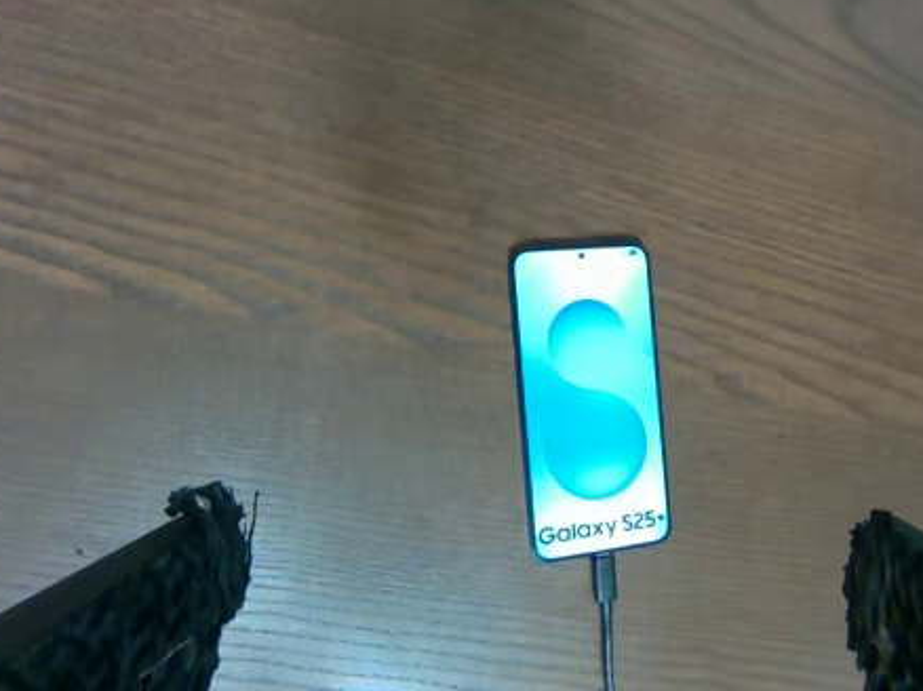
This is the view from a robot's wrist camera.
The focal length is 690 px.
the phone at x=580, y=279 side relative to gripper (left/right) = Right.
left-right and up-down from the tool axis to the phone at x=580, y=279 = 0.017 meters to the right; 0.068 meters down.
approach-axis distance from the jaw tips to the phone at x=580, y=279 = 0.256 meters.
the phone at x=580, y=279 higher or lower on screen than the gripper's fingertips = Higher.
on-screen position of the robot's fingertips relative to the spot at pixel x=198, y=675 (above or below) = Above.
